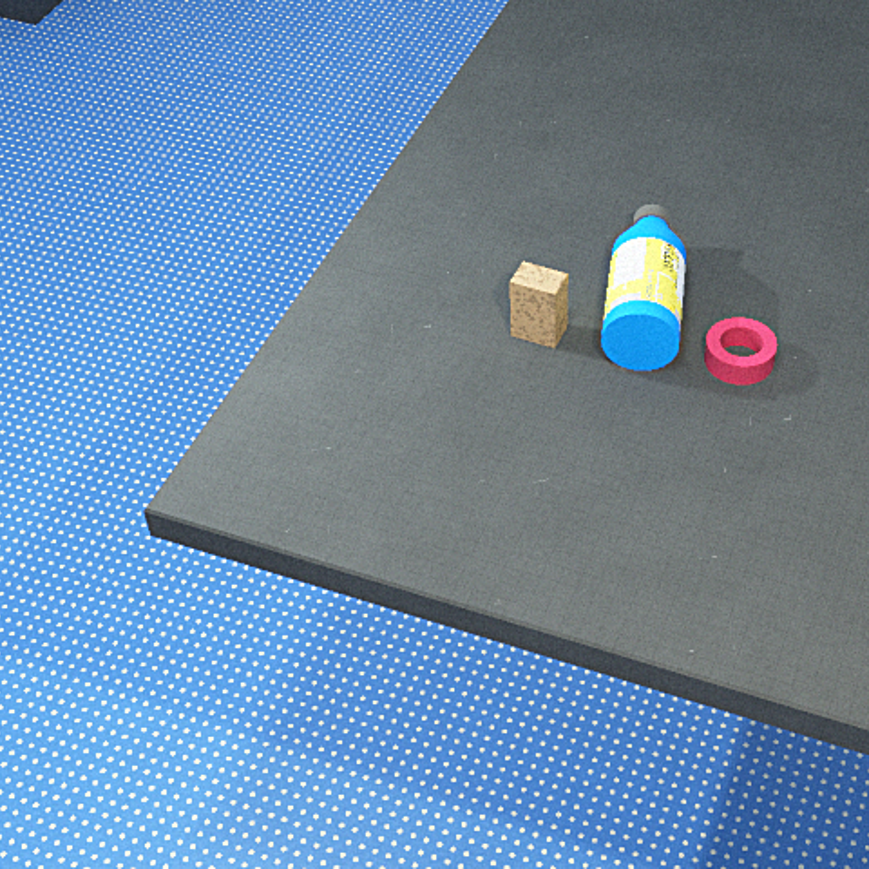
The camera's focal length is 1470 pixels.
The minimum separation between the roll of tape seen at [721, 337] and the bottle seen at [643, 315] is 2 cm.
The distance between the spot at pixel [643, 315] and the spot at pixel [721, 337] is 7 cm.
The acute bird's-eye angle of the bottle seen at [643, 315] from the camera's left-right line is 81 degrees.
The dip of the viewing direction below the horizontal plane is 47 degrees.
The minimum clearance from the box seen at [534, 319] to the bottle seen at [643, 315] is 3 cm.
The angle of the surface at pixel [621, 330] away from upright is 0 degrees.
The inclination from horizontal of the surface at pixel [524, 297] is 90 degrees.
